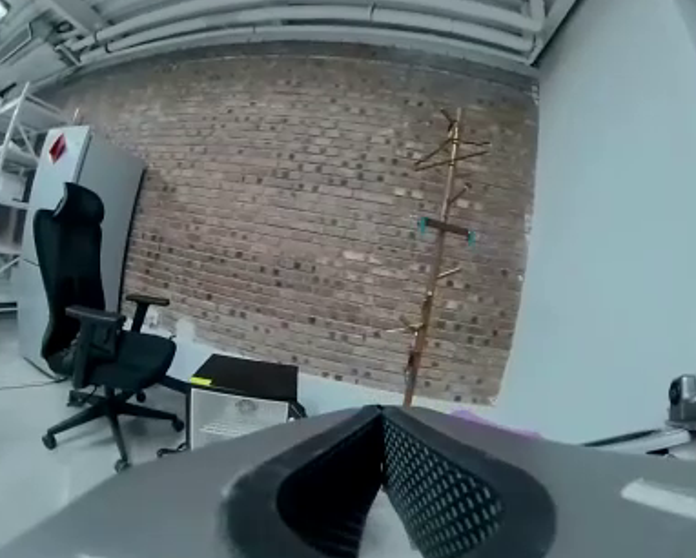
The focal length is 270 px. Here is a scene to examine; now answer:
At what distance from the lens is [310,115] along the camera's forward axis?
1546 millimetres

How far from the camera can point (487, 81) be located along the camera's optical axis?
54.88 inches

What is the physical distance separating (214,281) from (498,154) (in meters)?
1.882

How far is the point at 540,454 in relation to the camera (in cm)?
6.1

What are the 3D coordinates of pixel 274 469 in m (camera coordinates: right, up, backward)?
(-0.021, -0.051, -0.066)

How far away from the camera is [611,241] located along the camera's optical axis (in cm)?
75.4

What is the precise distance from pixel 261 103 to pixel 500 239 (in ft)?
5.613

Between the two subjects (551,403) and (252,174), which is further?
(252,174)

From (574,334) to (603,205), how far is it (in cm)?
54.2

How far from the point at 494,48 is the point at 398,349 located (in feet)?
6.274

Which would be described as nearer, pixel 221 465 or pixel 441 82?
pixel 221 465

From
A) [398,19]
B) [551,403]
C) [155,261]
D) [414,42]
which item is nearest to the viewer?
[551,403]

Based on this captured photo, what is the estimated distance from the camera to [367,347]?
59.77 inches

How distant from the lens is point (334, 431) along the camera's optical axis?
0.297 ft

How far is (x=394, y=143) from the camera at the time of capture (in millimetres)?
1481

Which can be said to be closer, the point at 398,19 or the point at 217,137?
the point at 398,19

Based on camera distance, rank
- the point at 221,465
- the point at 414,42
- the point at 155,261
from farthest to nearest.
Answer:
the point at 155,261
the point at 414,42
the point at 221,465

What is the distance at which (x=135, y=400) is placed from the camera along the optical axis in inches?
55.03

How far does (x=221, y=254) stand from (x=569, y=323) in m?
1.869

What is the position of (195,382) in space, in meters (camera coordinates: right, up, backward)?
(-0.563, -0.376, -0.930)

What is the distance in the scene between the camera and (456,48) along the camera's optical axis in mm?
1379

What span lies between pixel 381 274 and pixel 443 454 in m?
1.443

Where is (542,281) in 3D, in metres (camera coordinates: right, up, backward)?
(0.991, -0.017, -1.213)
